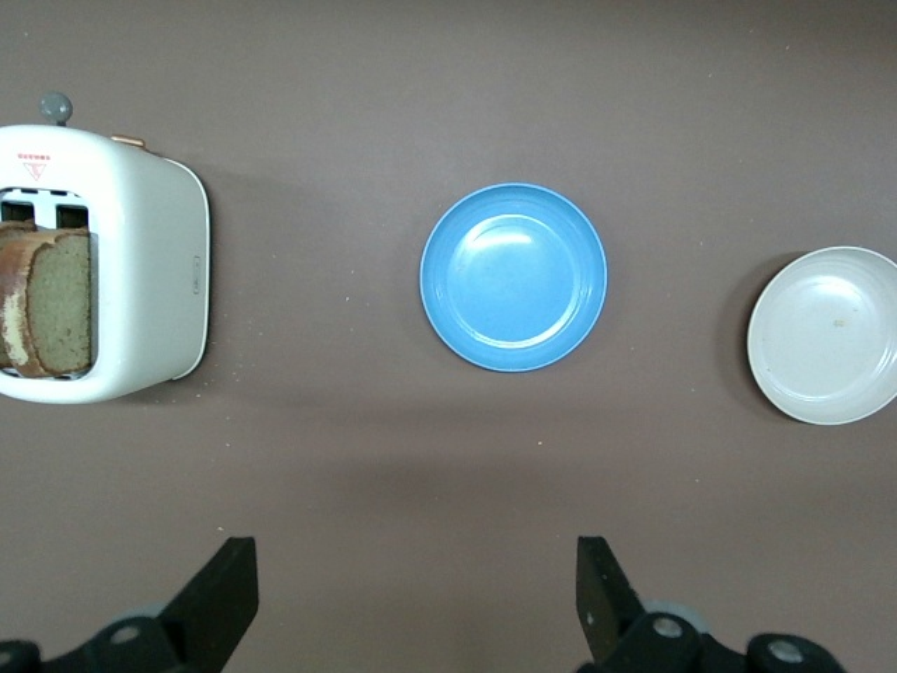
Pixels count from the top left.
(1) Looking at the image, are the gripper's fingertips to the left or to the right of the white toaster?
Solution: right
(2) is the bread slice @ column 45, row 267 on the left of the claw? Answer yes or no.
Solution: yes
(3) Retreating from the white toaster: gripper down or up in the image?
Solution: down
